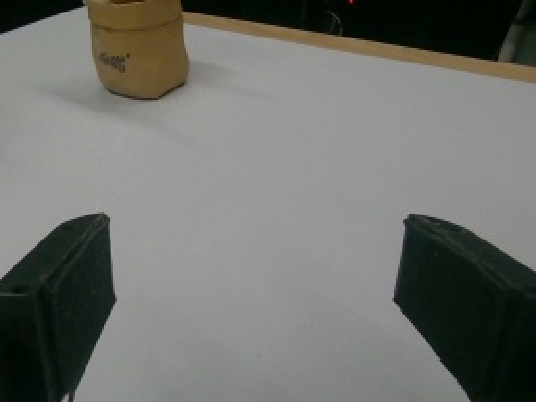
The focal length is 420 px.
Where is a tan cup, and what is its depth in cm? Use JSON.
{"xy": [139, 47], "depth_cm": 32.9}
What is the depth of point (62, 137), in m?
0.319
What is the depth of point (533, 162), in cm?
24.9
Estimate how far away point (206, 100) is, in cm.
34.9
